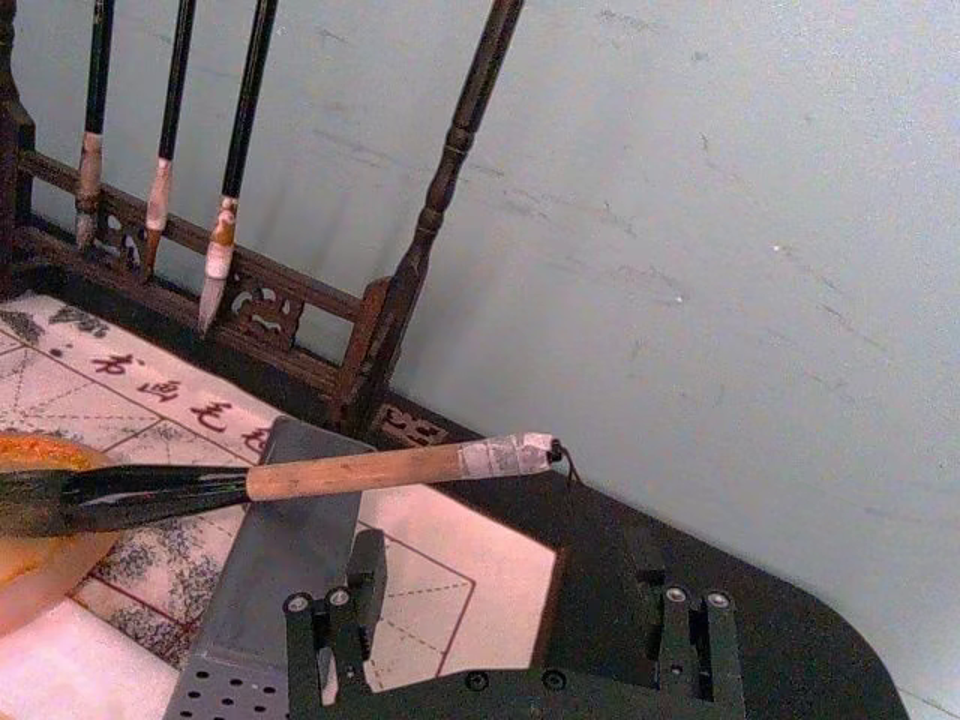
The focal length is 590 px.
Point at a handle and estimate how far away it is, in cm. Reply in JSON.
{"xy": [525, 453], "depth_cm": 20.7}
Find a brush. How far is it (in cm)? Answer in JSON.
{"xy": [122, 495], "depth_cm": 21.7}
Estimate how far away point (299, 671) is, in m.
0.119
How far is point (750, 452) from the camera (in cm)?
40.7
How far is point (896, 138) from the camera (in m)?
0.321
